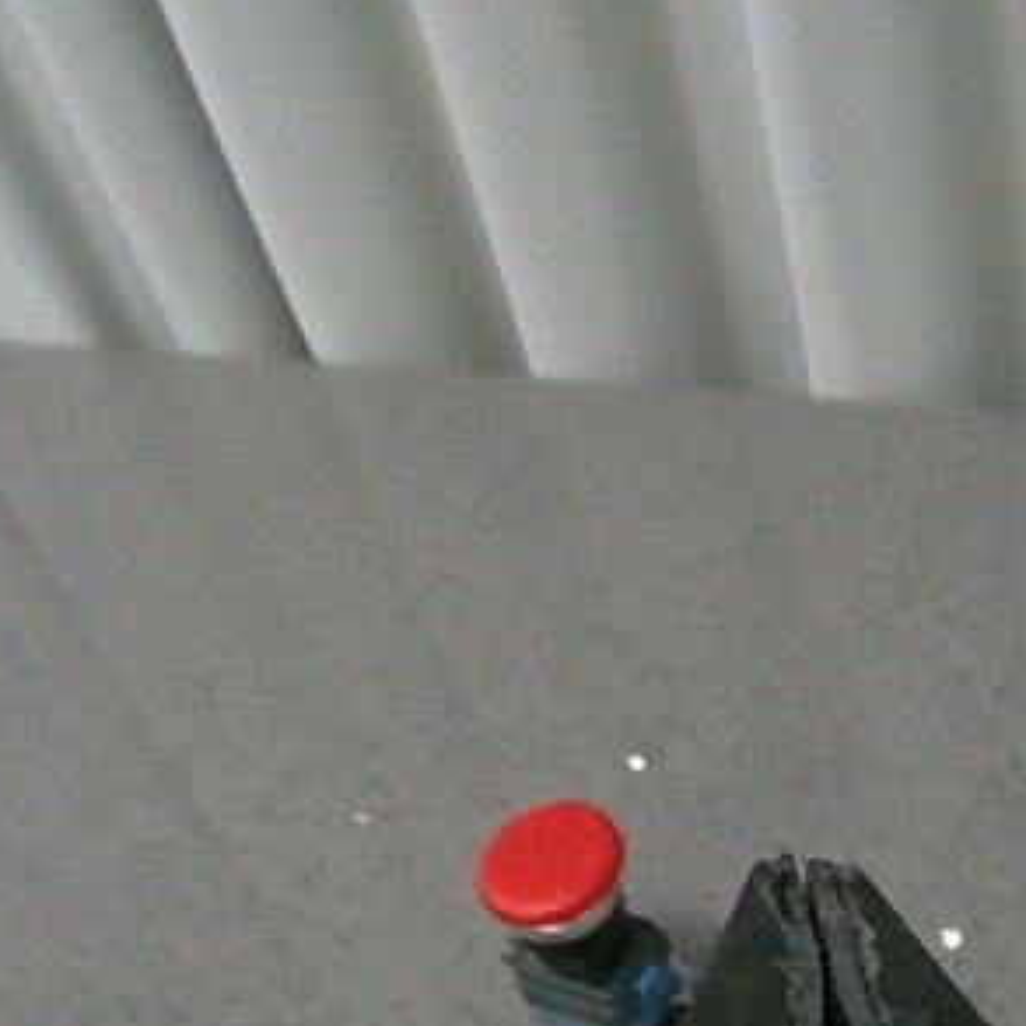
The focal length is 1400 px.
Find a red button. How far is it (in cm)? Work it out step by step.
Location: (551, 863)
Edges: (498, 918), (602, 814)
Size in pixels = √((602 - 498)² + (918 - 814)²) = 147 px
Physical size ≈ 3.6 cm
Depth = focal length × physical size / size in pixels = 1400 × 3.6 / 147 = 34.3 cm
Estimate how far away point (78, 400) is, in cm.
77.9
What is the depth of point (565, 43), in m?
0.578
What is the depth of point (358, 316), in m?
0.704
